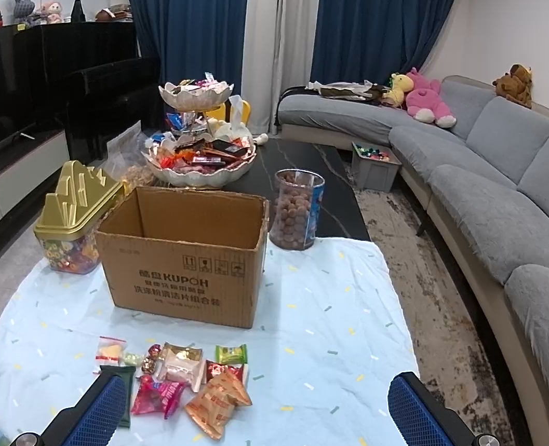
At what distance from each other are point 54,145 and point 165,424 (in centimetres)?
178.9

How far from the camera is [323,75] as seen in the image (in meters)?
2.625

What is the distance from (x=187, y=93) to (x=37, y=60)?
1.532 metres

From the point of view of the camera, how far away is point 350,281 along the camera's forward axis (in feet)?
1.904

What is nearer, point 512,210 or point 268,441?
point 268,441

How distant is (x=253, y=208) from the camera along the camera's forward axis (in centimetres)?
52.0

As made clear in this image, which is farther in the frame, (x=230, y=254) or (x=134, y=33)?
(x=134, y=33)

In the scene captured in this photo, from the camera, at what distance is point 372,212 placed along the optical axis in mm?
1699

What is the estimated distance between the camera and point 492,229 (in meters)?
0.881

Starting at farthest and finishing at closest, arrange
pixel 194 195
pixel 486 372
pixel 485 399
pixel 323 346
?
pixel 486 372
pixel 485 399
pixel 194 195
pixel 323 346

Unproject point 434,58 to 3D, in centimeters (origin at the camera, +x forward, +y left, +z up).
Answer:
(248.1, -150.0, 162.2)

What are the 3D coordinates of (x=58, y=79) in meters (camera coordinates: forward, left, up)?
(1.531, 1.307, 0.977)

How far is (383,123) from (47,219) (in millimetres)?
2006

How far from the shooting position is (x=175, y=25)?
232.7 centimetres

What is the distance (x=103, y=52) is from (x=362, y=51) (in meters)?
2.164

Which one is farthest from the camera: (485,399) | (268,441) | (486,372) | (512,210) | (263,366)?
(512,210)

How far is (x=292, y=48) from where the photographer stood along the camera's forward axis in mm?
2526

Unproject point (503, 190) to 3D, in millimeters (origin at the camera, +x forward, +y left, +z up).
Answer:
(1165, -1014, 191)

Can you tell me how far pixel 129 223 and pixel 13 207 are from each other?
4.168ft

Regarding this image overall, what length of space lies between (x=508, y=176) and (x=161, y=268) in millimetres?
1846

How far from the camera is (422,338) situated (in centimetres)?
97.7

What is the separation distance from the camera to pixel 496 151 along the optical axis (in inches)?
62.79

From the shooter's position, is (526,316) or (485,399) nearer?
(526,316)
